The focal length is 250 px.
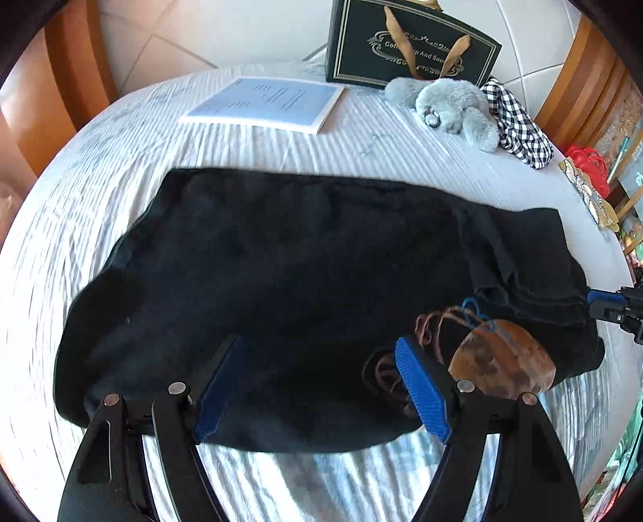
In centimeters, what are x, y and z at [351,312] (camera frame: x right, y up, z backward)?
(1.9, -2.4, -14.6)

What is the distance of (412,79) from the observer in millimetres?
265

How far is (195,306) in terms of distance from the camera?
13.9cm

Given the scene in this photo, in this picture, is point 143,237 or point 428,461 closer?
point 428,461

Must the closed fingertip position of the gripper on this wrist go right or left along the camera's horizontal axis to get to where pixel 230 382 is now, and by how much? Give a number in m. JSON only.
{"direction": "left", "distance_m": 0.035}

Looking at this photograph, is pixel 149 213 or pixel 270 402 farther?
pixel 149 213

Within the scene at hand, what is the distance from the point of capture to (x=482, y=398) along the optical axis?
2.44 inches

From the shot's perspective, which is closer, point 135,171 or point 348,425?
point 348,425

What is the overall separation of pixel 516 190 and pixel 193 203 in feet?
1.243

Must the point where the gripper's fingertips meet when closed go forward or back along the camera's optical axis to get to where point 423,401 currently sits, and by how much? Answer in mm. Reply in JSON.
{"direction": "back", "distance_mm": 54}

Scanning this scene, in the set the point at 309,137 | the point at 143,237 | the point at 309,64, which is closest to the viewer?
the point at 143,237

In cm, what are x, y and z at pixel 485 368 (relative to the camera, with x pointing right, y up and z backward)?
(11.1, -6.4, -13.0)

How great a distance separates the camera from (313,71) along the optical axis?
0.340 meters

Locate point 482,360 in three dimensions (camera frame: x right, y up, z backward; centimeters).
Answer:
(11.0, -6.0, -13.3)

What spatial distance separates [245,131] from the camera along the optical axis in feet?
0.753

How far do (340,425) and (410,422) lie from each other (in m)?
0.042

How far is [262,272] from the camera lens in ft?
0.501

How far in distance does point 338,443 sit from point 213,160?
250 mm

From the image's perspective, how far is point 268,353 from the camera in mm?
131

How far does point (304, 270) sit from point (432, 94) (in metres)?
0.299

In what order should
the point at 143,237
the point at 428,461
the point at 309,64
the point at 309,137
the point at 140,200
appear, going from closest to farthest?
the point at 428,461
the point at 143,237
the point at 140,200
the point at 309,137
the point at 309,64

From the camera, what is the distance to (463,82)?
0.231 m

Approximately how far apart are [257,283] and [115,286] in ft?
0.375

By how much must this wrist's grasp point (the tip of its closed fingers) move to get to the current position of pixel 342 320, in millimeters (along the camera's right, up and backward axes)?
(14, 6, -13)

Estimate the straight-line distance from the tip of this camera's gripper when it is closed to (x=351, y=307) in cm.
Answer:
2.9

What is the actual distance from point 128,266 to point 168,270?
0.040 meters

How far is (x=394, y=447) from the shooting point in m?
0.117
